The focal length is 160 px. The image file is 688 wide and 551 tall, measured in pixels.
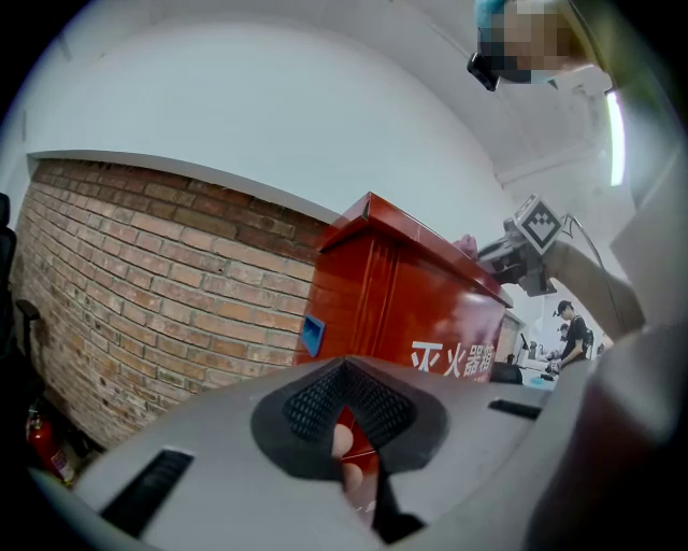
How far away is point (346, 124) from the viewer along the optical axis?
462 mm

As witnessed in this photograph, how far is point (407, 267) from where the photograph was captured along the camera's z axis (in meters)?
0.129

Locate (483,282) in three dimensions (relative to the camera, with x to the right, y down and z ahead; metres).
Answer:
(0.175, 0.009, 0.168)

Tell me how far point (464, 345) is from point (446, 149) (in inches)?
45.42

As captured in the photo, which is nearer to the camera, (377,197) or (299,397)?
(299,397)

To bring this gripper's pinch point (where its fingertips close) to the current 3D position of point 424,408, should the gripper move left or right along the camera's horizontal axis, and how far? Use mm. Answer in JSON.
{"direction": "right", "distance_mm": 23}

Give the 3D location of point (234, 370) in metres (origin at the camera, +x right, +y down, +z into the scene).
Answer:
(-0.345, 0.300, 0.411)

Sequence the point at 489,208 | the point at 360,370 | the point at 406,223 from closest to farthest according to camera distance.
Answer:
the point at 360,370, the point at 406,223, the point at 489,208

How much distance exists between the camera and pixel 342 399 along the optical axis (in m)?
0.099

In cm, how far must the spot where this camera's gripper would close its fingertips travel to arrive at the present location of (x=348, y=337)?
1.0

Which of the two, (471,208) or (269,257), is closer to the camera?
(269,257)

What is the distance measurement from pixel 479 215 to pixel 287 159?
1186 mm

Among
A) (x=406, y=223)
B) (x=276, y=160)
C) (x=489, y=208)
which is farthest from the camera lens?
(x=489, y=208)

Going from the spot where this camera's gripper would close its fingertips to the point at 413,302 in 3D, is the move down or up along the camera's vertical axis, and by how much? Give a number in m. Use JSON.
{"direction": "up", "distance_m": 0.030}

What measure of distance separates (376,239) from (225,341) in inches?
21.02

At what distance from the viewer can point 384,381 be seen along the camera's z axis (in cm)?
7.4

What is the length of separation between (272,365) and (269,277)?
0.942 feet

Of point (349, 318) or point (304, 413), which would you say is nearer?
point (304, 413)

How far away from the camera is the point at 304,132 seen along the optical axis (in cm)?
40.1

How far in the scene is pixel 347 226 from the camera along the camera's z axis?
0.132m

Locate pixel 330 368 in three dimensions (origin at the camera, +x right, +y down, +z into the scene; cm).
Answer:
(-0.9, 5.9, 9.4)

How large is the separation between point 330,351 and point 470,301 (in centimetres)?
16.9

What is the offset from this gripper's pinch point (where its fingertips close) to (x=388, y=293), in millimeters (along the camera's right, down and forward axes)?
(26, -40, 11)

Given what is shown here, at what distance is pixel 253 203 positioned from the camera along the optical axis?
1.527 feet

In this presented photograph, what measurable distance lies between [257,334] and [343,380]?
1.494 ft

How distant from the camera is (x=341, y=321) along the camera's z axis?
0.424 feet

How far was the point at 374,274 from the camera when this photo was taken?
0.387ft
